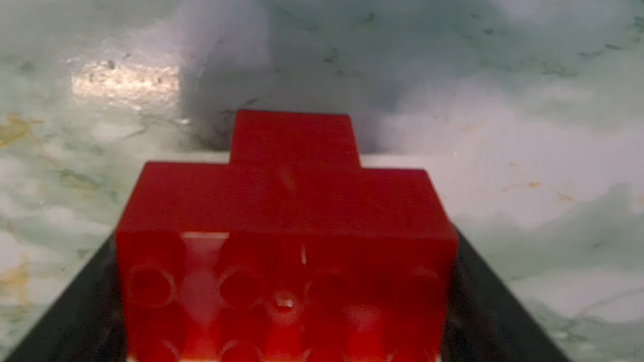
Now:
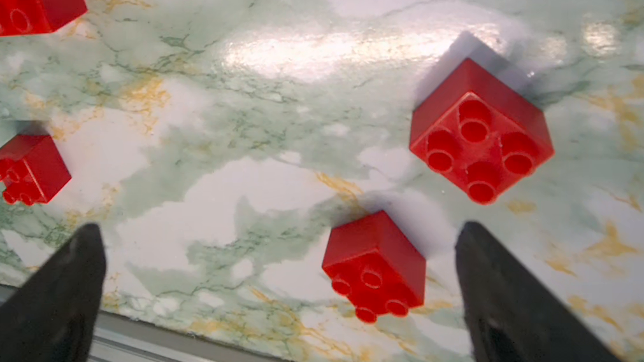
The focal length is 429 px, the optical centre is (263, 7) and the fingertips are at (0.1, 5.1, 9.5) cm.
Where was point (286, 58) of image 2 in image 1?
[602, 299]
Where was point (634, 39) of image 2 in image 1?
out of view
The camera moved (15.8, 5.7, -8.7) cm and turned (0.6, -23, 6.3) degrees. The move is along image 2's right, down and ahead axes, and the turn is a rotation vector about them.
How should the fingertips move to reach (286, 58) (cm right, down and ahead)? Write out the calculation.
Same point in image 1: (602, 299)
Lens distortion: small
With the camera's turn undone = (602, 299) rotated by (-0.6, 23, -6.3) degrees = (1123, 427)
Parallax in x = 1123 - 286 = 837 px
Pixels from centre = 1123 - 263 = 860 px
Depth = (focal length * move right - pixels from centre * move ahead) / parallax = (429 * 15.8 - 860 * (-8.7)) / 837 = (6778.2 - (-7482)) / 837 = 14260.2 / 837 = 17.0 cm
Right of the camera = (x - centre x) * depth / focal length = (286 - 263) * 17.0 / 429 = 0.9 cm
Down from the camera = (y - centre y) * depth / focal length = (58 - 7) * 17.0 / 429 = 2.0 cm
Offset = (right, down, depth) - fingertips = (0.9, 2.0, 17.0) - (0.1, 5.1, 9.5) = (0.8, -3.1, 7.5) cm
Would the fingertips close on that exact spot? no
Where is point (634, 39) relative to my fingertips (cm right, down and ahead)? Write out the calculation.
Same point in image 1: out of view, so can't triangulate
Estimated depth ≈ 12.6 cm
Right of the camera = (x - centre x) * depth / focal length = (634 - 263) * 12.6 / 429 = 10.9 cm
Down from the camera = (y - centre y) * depth / focal length = (39 - 7) * 12.6 / 429 = 0.9 cm
Offset = (right, down, depth) - fingertips = (10.9, 0.9, 12.6) - (0.1, 5.1, 9.5) = (10.8, -4.2, 3.1) cm
Would the fingertips close on that exact spot? no
